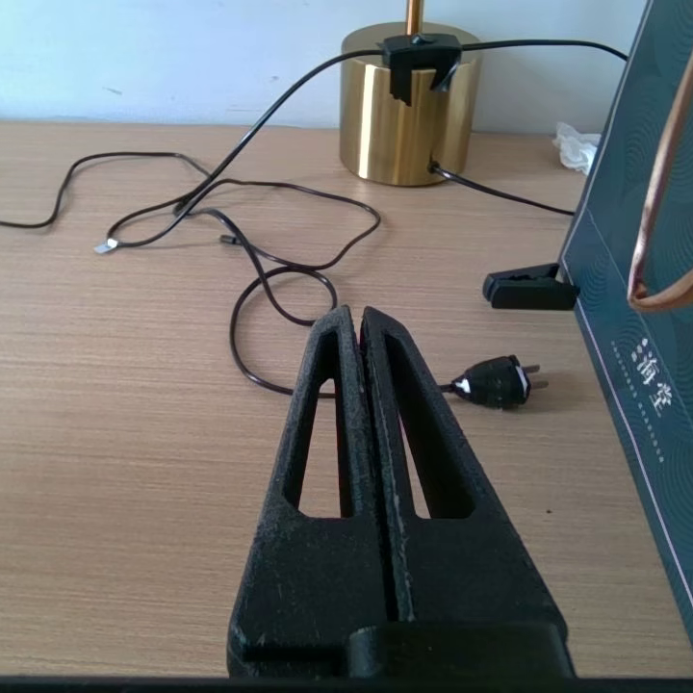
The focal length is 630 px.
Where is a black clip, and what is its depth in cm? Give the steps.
Location: (423, 51)
Opposite edges: (390, 73), (460, 59)
Size in pixels = √((460 − 390)² + (73 − 59)²) = 71 px
Physical size ≈ 5.5 cm
Depth = focal length × physical size / size in pixels = 630 × 5.5 / 71 = 48.8 cm
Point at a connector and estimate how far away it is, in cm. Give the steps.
Location: (497, 386)
Opposite edges: (484, 361), (506, 408)
Size in pixels = √((506 − 484)² + (408 − 361)²) = 52 px
Physical size ≈ 3.1 cm
Depth = focal length × physical size / size in pixels = 630 × 3.1 / 52 = 37.6 cm
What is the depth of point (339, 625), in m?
0.068
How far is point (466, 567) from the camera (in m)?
0.073
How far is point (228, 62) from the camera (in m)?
0.613
